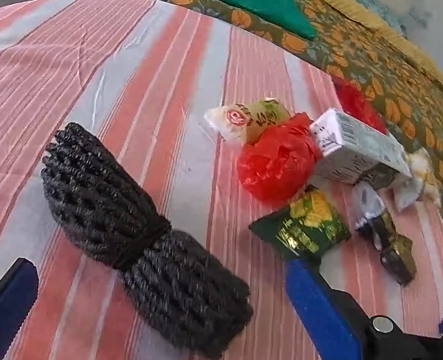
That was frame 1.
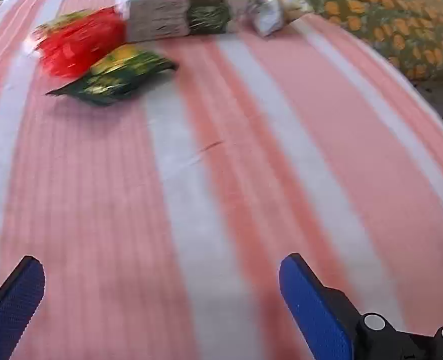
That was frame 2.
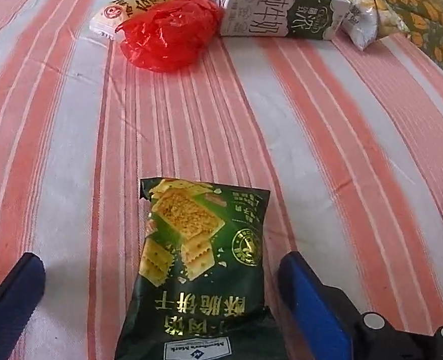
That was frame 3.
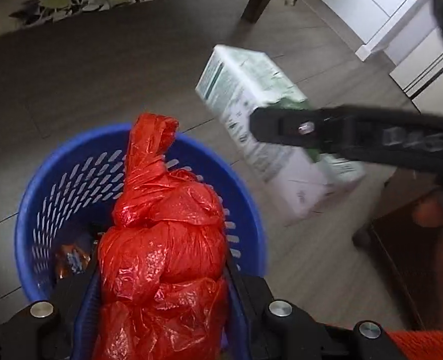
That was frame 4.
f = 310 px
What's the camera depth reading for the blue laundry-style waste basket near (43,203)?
0.27 m.
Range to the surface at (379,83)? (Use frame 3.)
0.23 m.
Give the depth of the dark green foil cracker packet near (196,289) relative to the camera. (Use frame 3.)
0.10 m.
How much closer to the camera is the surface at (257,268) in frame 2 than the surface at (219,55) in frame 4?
0.05 m.
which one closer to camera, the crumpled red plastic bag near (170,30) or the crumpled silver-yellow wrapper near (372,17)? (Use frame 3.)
The crumpled red plastic bag.
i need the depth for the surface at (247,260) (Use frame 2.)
0.14 m.
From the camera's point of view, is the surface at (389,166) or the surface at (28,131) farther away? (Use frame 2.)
The surface at (389,166).
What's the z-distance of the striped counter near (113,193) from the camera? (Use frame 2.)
0.15 m.
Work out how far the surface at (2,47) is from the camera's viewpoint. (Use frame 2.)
0.24 m.
